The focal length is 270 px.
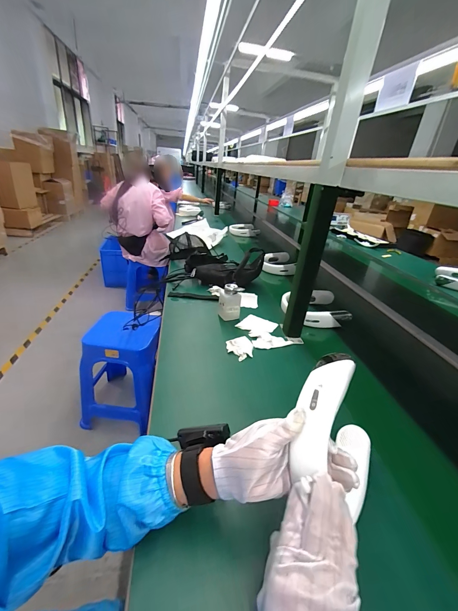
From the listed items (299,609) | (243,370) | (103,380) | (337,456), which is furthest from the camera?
(103,380)

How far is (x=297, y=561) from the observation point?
24.7cm

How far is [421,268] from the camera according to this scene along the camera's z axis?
4.790 ft

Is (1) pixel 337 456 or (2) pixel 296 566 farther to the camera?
(1) pixel 337 456

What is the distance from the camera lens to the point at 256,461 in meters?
0.28

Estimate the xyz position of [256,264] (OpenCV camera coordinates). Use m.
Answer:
(0.103, -0.155, 1.015)

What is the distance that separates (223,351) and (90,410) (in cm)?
89.1

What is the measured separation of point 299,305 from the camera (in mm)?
726

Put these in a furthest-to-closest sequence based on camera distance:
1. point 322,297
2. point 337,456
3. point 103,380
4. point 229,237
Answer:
point 229,237 → point 103,380 → point 322,297 → point 337,456

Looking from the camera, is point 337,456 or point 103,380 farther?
point 103,380

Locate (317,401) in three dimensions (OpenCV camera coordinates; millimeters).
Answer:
(105, 114, 318)

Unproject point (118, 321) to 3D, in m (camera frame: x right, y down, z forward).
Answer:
(-0.519, 0.076, 1.261)

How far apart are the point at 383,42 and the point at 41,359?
274.3 centimetres

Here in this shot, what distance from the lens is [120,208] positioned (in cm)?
202.2

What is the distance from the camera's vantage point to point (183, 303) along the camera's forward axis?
34.62 inches

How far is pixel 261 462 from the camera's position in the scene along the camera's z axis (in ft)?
0.93

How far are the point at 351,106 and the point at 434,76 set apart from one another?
62.77 inches

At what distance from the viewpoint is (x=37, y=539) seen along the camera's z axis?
0.907 ft

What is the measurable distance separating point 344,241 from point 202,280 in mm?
1549

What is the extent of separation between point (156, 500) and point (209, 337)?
0.43 metres

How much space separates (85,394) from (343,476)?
1.24 m

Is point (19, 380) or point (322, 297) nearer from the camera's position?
point (322, 297)

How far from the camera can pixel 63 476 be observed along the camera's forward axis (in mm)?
327
